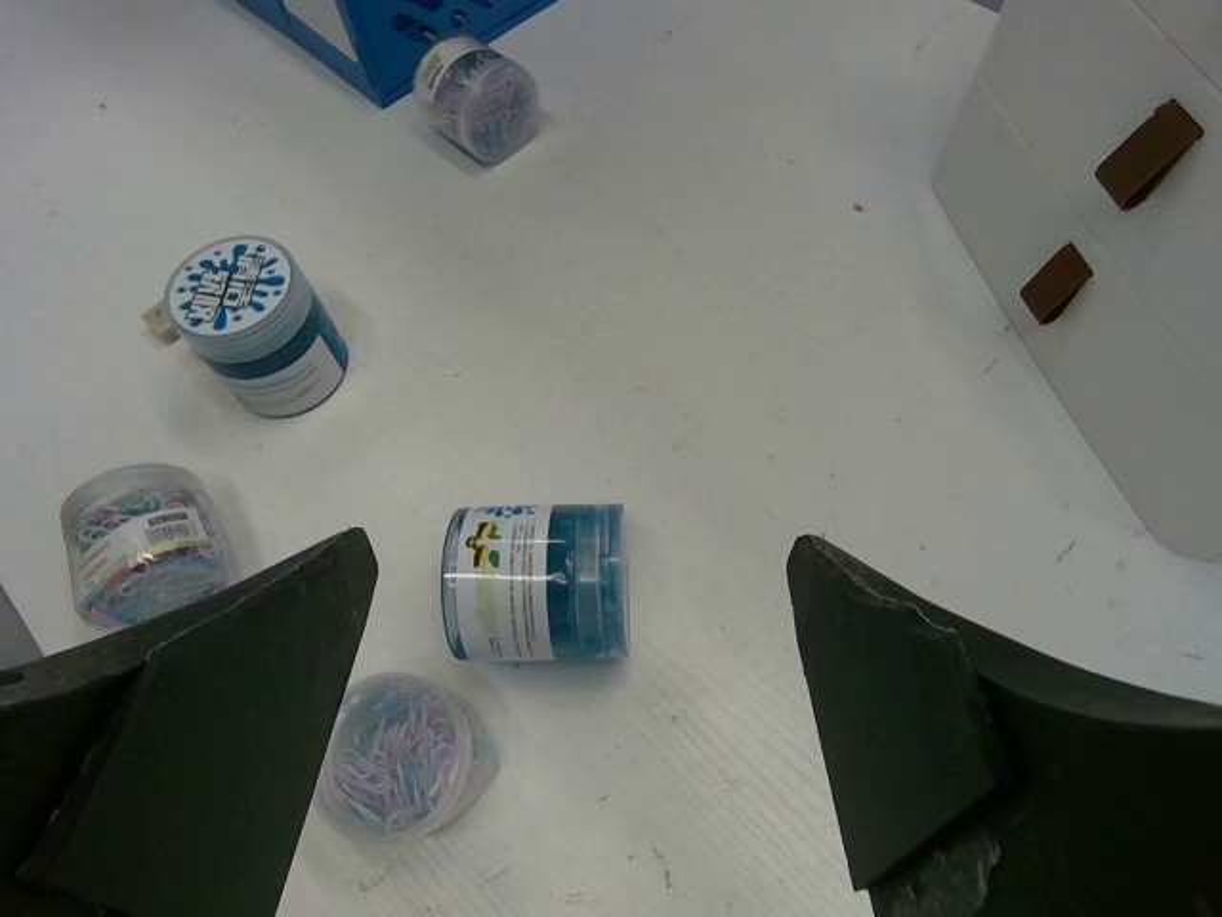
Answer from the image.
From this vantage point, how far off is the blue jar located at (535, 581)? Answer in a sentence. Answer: The scene depth at the blue jar located at (535, 581) is 11.2 in.
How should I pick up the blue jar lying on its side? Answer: Grip it gently around its rounded sides and keep it steady so it doesn't roll away.
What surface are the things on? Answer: They are on a white, slightly scuffed flat surface.
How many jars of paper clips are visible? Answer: There are three jars of paper clips.
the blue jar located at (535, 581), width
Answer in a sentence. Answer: The blue jar located at (535, 581) has a width of 2.8 in.
